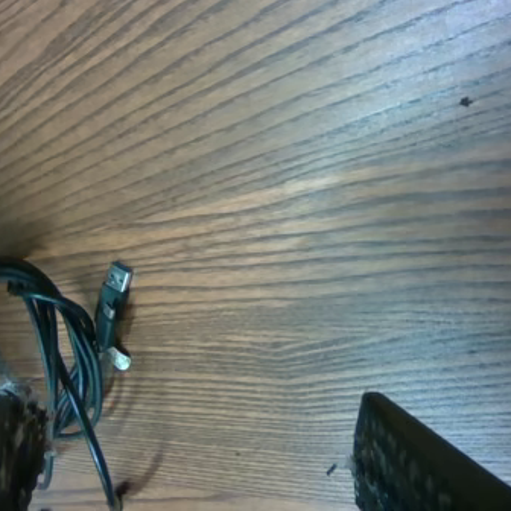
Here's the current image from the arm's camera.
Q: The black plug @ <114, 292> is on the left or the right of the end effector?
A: Left
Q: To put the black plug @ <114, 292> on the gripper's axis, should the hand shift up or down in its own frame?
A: Down
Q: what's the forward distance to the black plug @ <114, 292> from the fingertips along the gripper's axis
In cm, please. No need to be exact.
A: Approximately 17cm
